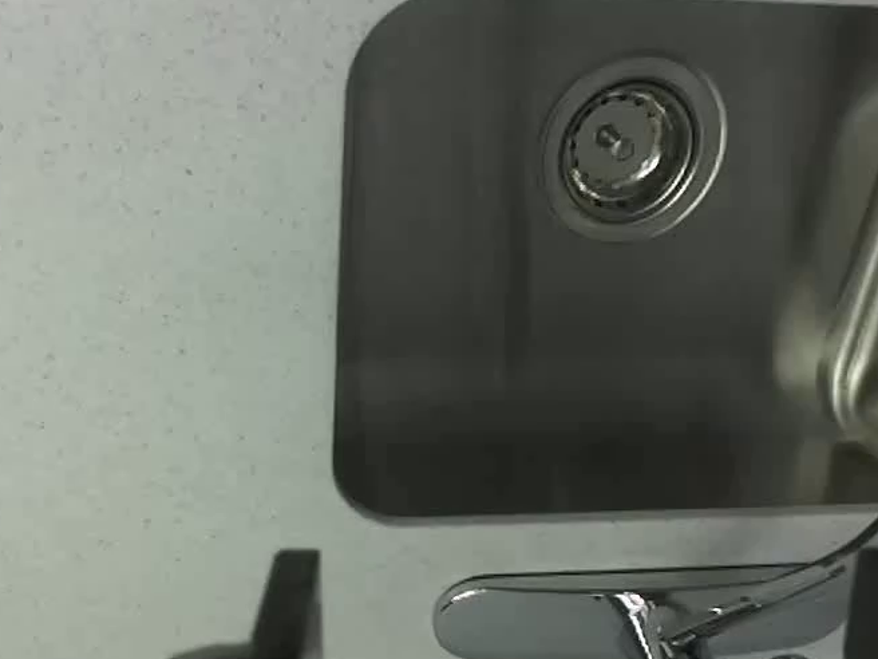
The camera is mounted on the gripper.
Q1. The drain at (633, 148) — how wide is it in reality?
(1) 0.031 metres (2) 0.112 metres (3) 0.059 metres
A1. (2) 0.112 metres

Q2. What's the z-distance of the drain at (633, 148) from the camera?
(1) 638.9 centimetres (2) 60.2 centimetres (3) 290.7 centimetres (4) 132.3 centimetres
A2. (2) 60.2 centimetres

